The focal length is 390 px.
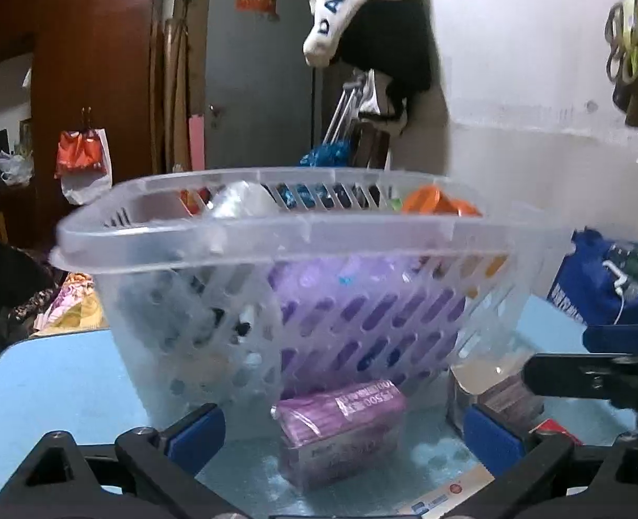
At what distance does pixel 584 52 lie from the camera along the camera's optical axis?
2.193 feet

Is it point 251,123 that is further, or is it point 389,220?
point 251,123

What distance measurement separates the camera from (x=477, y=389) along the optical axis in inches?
7.56

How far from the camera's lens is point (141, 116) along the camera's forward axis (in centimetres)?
199.1

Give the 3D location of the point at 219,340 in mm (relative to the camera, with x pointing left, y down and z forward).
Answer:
(48, 38, 181)

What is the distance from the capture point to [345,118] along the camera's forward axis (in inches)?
71.76

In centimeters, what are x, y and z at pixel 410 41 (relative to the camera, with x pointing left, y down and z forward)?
(-30.4, -78.3, 120.4)

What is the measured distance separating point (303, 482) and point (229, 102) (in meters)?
2.581

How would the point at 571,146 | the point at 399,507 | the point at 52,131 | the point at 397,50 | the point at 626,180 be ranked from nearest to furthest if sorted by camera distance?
1. the point at 399,507
2. the point at 626,180
3. the point at 571,146
4. the point at 397,50
5. the point at 52,131

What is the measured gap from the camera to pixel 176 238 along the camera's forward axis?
0.483 ft

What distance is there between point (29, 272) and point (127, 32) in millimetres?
1557

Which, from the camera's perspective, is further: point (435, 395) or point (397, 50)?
point (397, 50)

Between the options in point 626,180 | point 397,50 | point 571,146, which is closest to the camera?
point 626,180

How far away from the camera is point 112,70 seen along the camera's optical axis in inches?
72.20

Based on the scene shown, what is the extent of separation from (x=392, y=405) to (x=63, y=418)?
215 mm

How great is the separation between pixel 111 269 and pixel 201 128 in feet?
8.270

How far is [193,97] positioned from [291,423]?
2657mm

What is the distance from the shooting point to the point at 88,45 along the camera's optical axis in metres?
1.719

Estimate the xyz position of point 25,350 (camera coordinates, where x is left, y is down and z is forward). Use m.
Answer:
(0.271, 0.069, 0.276)

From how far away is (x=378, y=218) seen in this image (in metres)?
0.164

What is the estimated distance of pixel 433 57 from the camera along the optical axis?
4.065ft

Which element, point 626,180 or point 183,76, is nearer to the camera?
point 626,180

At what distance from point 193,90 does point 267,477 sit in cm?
266.1
